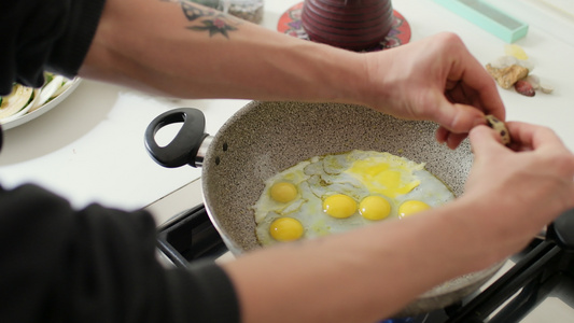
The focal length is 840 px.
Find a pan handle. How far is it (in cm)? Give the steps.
Position in the image: (181, 139)
Endpoints: (155, 160), (203, 113)
Apparent size = √((203 − 155)² + (160 − 113)²) = 67 px
True size ≈ 5.9 cm
Depth = focal length × true size / apparent size = 840 × 5.9 / 67 = 74.0 cm
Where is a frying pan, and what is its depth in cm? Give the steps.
Position in the image: (294, 143)
Endpoints: (145, 134), (462, 192)
Apparent size = √((462 − 145)² + (192 − 134)²) = 322 px
True size ≈ 30.2 cm
Depth = focal length × true size / apparent size = 840 × 30.2 / 322 = 78.8 cm
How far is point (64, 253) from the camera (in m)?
0.494
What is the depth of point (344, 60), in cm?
69.7
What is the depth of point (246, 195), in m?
0.778
